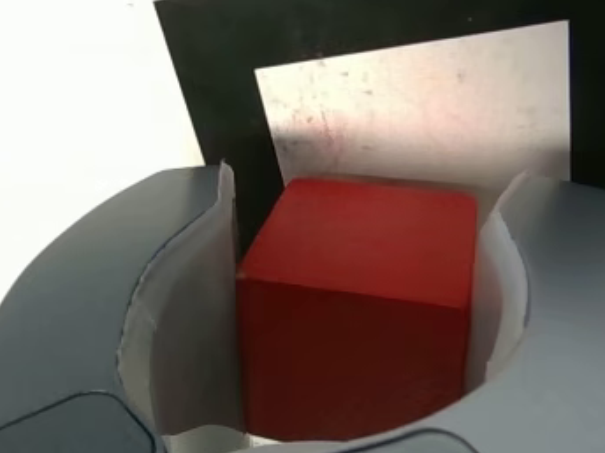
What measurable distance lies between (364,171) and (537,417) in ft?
0.318

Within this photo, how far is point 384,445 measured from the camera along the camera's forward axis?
0.063 metres

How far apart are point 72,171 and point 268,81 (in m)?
0.060

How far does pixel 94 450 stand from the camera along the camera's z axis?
67mm

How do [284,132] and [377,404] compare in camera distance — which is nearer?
[377,404]

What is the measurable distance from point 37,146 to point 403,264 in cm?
10.3

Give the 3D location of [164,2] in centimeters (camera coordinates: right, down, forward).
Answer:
(-2.9, -4.8, 14.4)

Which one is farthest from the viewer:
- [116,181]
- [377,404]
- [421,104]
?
[116,181]

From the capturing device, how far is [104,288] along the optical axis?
8.7 centimetres

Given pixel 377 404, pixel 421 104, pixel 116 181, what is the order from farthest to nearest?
1. pixel 116 181
2. pixel 421 104
3. pixel 377 404

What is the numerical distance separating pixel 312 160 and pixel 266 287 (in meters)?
0.048

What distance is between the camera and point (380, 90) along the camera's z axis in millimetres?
146

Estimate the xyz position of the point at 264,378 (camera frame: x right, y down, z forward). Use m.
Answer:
(-0.007, 0.028, 0.126)

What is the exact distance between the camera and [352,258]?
0.408ft

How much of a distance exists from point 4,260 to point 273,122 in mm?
100

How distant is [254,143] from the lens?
15.9 centimetres

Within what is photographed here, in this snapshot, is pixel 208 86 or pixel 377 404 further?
pixel 208 86

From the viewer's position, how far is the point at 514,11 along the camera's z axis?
0.132 metres

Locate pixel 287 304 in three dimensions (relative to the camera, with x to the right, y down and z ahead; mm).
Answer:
(-3, 14, 120)

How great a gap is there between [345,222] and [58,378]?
72mm

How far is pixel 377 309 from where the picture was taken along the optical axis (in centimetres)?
11.6

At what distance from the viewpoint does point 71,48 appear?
0.154 m

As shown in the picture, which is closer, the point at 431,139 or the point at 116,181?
the point at 431,139
